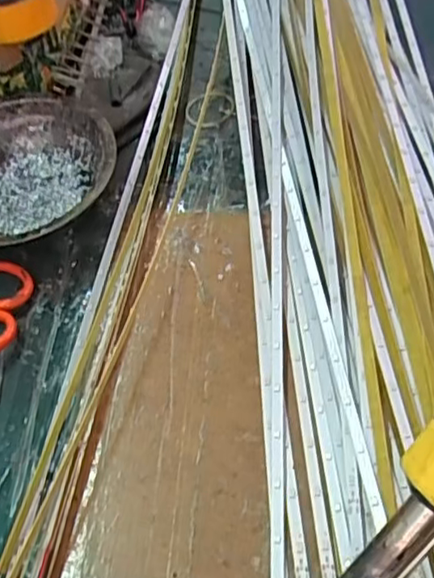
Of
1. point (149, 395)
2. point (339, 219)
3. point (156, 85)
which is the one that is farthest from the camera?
point (156, 85)

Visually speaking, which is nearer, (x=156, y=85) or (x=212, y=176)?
(x=212, y=176)

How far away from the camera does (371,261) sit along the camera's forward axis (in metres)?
0.349

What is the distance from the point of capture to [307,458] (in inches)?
12.00

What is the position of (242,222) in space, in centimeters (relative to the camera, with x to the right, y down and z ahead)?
(1.7, -4.3, 40.1)

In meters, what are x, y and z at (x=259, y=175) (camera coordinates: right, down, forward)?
(0.029, -0.077, 0.427)

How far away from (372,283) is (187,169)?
16.3cm

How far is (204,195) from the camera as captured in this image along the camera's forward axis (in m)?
0.423

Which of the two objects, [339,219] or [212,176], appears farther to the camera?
[212,176]

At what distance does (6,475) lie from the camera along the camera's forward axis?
315mm

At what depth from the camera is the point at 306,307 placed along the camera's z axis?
352 millimetres

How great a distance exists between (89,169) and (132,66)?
4.50 inches

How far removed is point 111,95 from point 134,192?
3.88 inches

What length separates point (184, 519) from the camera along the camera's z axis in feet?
0.954

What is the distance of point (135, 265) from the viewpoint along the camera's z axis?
1.239 ft

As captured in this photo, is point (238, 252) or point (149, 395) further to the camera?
point (238, 252)

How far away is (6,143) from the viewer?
44.6cm

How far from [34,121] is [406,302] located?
0.925ft

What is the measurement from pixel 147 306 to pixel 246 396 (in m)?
0.082

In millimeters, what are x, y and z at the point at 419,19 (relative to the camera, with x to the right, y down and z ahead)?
(166, -221, 521)

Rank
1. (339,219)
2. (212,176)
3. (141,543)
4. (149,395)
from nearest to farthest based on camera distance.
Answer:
(141,543) < (149,395) < (339,219) < (212,176)

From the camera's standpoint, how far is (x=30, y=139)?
44.7cm

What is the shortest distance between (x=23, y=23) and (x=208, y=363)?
26.6cm
